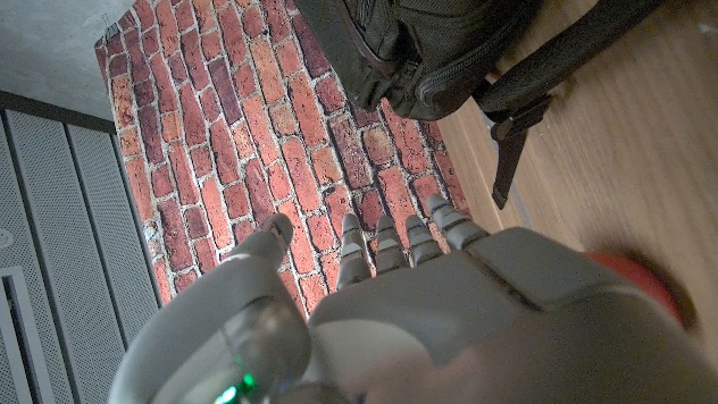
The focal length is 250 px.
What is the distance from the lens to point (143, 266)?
1.30m

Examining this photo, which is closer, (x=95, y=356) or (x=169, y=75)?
(x=169, y=75)

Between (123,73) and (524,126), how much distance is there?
1.13 m

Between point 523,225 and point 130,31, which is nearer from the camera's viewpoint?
point 523,225

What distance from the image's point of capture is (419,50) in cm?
19.2

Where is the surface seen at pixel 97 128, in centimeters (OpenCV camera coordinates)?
(-142.3, -36.5, 135.1)

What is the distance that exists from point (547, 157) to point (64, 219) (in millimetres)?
1699

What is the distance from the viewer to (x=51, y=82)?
43.57 inches

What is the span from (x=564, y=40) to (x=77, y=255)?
1665 mm

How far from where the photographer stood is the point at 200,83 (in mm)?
741

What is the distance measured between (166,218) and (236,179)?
230 mm

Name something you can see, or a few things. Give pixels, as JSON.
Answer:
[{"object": "ball", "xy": [637, 280]}]

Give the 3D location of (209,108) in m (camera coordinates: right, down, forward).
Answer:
(-0.432, -0.249, 0.727)

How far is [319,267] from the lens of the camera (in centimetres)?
61.7

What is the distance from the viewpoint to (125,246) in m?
1.25

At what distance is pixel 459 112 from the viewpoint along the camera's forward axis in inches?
16.55

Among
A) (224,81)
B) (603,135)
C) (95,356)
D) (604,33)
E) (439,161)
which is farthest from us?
(95,356)

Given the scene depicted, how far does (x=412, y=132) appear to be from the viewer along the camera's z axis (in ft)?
1.97
